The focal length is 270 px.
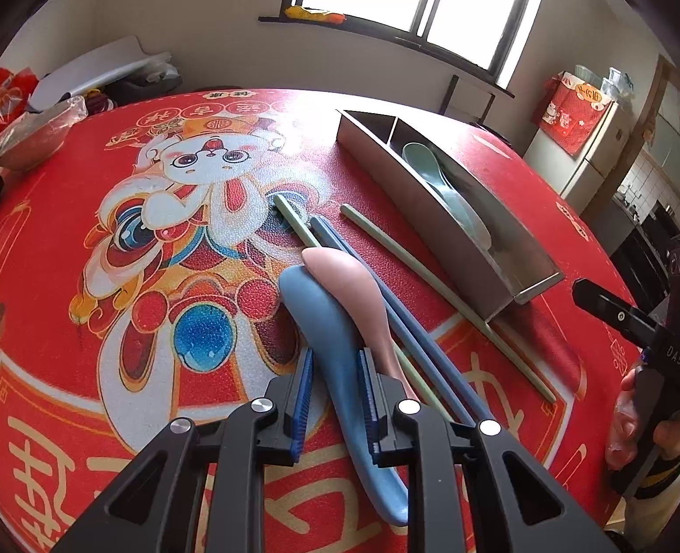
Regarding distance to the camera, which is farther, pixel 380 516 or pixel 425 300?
pixel 425 300

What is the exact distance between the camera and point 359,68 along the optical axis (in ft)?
3.261

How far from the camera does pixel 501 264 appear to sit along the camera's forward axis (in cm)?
22.1

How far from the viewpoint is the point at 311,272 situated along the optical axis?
0.138 metres

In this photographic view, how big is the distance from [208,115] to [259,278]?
1.018 ft

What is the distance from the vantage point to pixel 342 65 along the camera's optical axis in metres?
0.966

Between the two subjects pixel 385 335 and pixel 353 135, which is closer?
pixel 385 335

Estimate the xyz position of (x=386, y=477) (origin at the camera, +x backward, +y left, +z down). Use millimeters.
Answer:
(-93, -21, 87)

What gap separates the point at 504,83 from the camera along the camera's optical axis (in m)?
1.186

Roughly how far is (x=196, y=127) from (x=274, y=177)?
173 mm

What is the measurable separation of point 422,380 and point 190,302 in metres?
0.134

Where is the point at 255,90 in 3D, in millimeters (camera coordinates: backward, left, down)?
(-422, 162, -368)

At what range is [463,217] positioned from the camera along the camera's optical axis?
0.710 feet

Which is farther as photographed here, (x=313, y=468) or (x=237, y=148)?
(x=237, y=148)

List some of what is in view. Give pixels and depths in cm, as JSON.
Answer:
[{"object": "metal tray", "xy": [407, 186], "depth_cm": 21.0}, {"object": "blue spoon", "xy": [336, 345], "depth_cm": 11.8}, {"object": "pink spoon", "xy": [341, 296], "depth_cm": 12.7}, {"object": "green spoon", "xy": [442, 186], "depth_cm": 24.1}]

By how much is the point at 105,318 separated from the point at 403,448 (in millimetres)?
163

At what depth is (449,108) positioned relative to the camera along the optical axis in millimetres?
1261

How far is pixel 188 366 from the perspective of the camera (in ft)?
0.370
